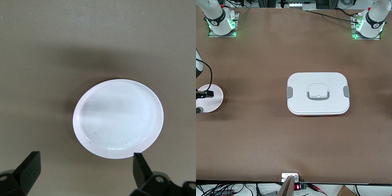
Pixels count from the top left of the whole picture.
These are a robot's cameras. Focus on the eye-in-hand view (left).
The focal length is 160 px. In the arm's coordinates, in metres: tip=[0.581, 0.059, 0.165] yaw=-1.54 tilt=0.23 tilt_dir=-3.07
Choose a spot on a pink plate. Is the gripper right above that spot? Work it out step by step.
Pink plate: pixel (118, 118)
Where the gripper would land: (91, 100)
Offset right in the picture ≈ 0.056 m
Offset up in the picture ≈ -0.043 m
Picture right, in the arm's axes = (cos(yaw), sin(yaw)) = (cos(-1.54), sin(-1.54)) = (0.031, -1.000)
Picture up, in the arm's axes = (-sin(yaw), cos(yaw)) = (1.000, 0.031)
Move = offset right × picture right + offset up × picture up = 0.056 × (0.031, -1.000) + (-0.043) × (1.000, 0.031) = (-0.041, -0.057) m
New position = tip + move = (0.581, 0.059) + (-0.041, -0.057) = (0.540, 0.002) m
Distance to move = √((-0.041)² + (-0.057)²) = 0.070 m
Lined up (within 0.02 m)? 0.070 ≥ 0.02, so no
